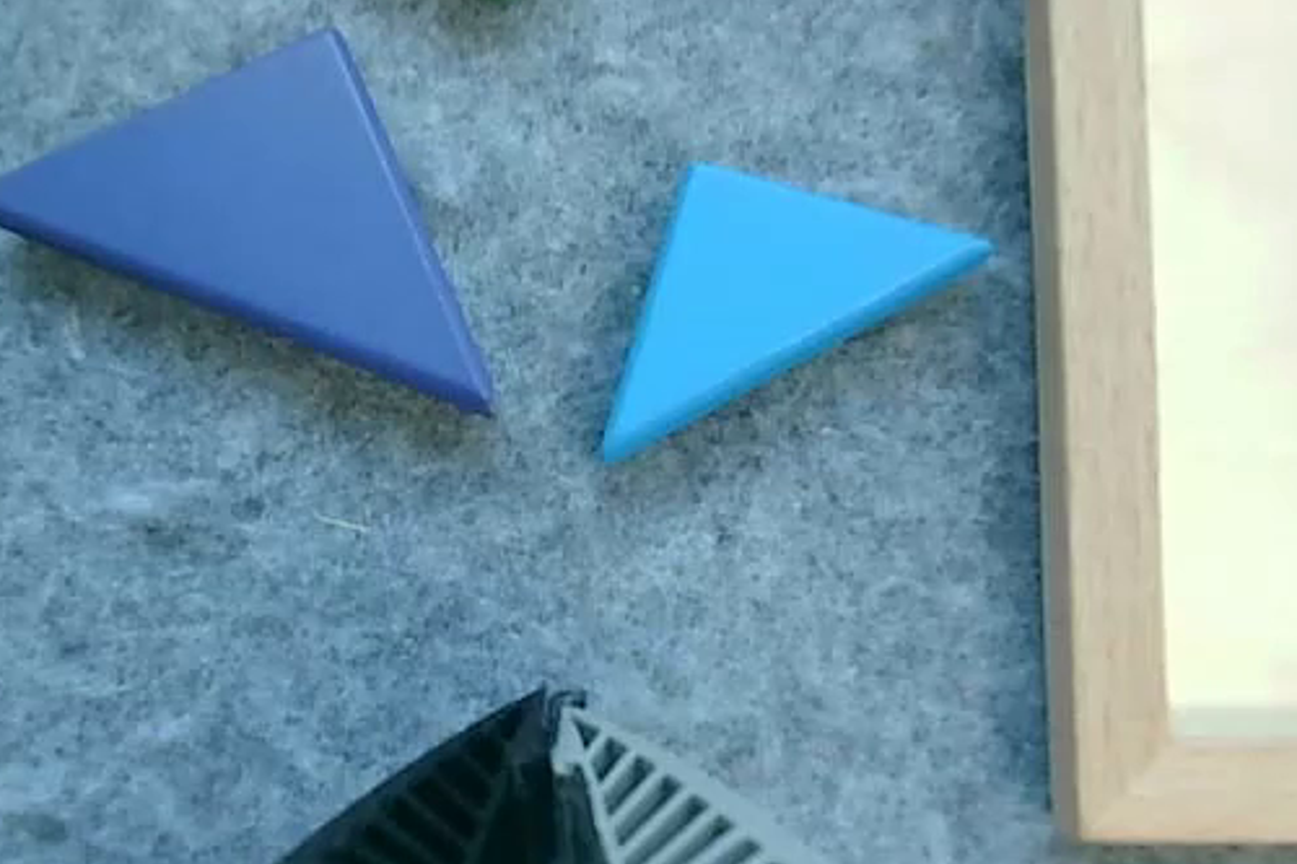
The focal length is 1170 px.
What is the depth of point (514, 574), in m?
0.14
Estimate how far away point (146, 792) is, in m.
0.14
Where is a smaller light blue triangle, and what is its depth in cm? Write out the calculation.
Position in the image: (753, 291)
Edges: (699, 164), (802, 362)
Span in the image = √((802 − 699)² + (362 − 164)²) = 223 px
Actual span ≈ 2.4 cm
Depth = focal length × actual span / span in the image = 1170 × 2.4 / 223 = 12.6 cm
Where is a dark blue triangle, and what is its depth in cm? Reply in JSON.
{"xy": [255, 208], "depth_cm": 13.0}
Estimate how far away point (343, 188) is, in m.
0.13
